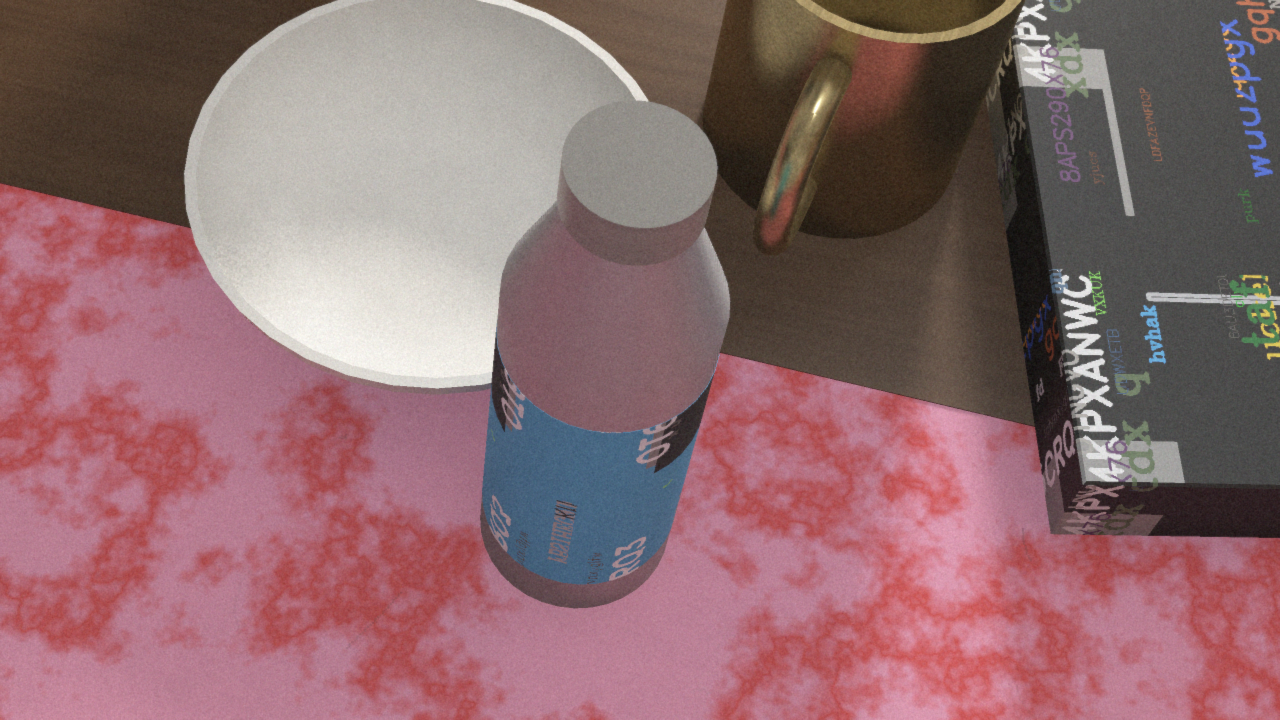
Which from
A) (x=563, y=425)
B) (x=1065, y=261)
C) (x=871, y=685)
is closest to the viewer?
(x=563, y=425)

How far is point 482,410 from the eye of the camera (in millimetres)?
534

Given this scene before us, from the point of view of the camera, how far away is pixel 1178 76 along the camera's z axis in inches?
22.74

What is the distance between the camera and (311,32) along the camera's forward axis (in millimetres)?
553

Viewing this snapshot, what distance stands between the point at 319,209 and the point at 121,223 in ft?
0.177

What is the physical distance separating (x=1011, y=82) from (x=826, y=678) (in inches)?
7.29

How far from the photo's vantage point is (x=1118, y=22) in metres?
0.585

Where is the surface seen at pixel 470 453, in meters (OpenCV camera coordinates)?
(-0.044, 0.024, 0.527)

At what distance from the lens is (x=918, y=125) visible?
53.1 cm

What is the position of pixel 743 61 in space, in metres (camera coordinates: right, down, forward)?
(0.028, -0.080, 0.538)

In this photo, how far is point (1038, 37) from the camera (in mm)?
579

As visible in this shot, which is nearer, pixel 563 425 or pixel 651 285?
pixel 651 285

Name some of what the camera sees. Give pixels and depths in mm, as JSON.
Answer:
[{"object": "bottle", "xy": [603, 359], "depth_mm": 408}]

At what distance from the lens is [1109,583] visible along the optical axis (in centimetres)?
52.8

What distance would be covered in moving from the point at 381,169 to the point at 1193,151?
22.7 cm

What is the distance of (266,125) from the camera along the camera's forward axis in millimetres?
551

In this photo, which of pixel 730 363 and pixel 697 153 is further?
pixel 730 363

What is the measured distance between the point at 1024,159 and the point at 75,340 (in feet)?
0.865
